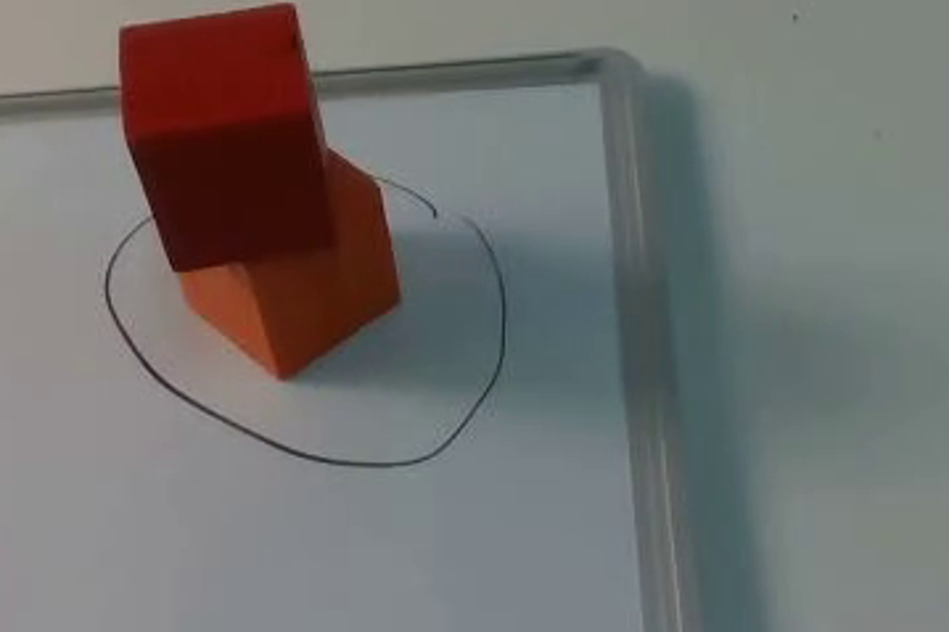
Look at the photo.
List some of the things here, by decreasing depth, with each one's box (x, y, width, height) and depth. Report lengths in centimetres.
- orange cube: [180, 153, 219, 225]; 47.7 cm
- red cube: [119, 5, 214, 267]; 42.2 cm

